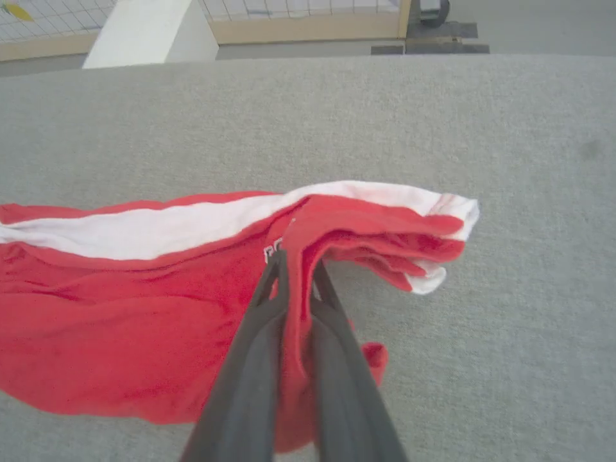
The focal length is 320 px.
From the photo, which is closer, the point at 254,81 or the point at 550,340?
the point at 550,340

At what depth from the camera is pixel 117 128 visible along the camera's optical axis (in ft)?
0.908

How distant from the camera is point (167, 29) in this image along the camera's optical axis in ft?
2.196

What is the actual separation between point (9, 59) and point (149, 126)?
1.229 meters

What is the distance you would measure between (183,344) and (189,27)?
783 mm

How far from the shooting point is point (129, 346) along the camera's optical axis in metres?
0.174

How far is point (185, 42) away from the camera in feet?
2.290

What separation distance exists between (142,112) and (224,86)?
0.264 ft

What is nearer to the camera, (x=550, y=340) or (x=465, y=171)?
(x=550, y=340)

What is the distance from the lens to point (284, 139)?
0.247 meters

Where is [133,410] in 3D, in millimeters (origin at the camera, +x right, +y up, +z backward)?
(-96, -100, -167)

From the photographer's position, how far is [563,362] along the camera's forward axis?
0.558ft

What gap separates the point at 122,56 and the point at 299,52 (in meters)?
0.416

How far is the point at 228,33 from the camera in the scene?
2.602 ft

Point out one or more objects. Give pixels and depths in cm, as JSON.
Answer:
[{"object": "garment", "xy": [116, 301], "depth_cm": 17.8}]

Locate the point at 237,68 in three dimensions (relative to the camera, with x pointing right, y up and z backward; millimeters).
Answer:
(-67, 154, -294)

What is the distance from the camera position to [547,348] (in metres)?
0.173

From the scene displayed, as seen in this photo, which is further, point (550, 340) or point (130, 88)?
point (130, 88)
